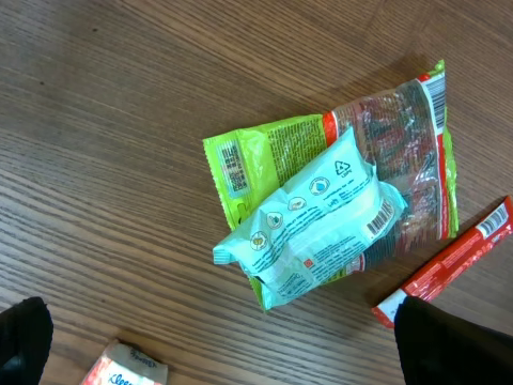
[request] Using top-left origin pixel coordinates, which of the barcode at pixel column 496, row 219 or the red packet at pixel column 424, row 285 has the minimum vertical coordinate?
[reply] the barcode
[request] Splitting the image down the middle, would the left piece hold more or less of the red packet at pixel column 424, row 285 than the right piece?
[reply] less
